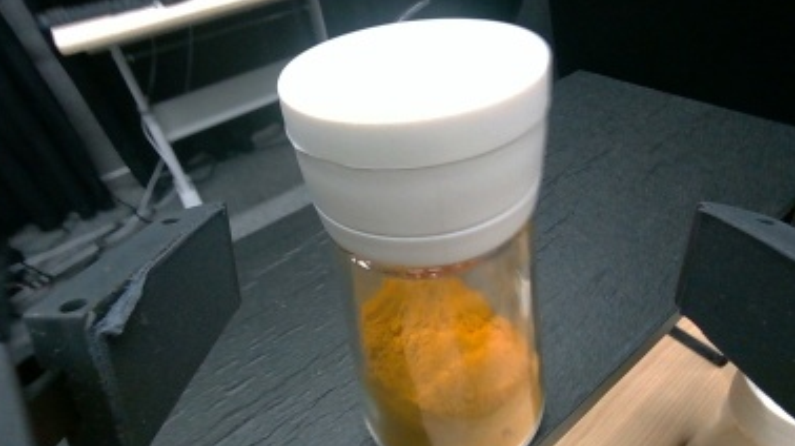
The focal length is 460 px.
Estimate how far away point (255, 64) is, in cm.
180.7
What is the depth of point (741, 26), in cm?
63.2
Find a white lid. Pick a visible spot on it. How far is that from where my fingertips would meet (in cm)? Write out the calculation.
Where the fingertips would meet: at (459, 223), depth ≈ 11.2 cm
White lid: at (406, 83), depth ≈ 10.1 cm
Forward = object depth - fingertip depth = 10.1 - 11.2 = -1.1 cm
Right of the fingertips ≈ -1.2 cm
Down from the fingertips ≈ -3.1 cm
Total distance = √(forward² + right² + down²) = √((-1.1)² + (-1.2)² + (-3.1)²) = 3.5 cm
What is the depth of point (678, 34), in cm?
71.9
